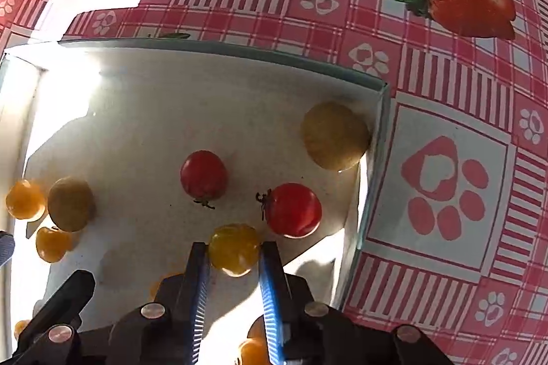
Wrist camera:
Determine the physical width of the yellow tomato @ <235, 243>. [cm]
approx. 1.9 centimetres

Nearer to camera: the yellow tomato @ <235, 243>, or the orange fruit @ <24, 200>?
the yellow tomato

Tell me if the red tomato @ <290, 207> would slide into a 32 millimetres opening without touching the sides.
yep

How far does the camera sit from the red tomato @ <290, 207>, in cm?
approx. 11.3 centimetres

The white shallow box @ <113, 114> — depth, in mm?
approx. 154 millimetres

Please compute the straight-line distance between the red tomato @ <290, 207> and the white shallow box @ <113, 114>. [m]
approx. 0.105 metres

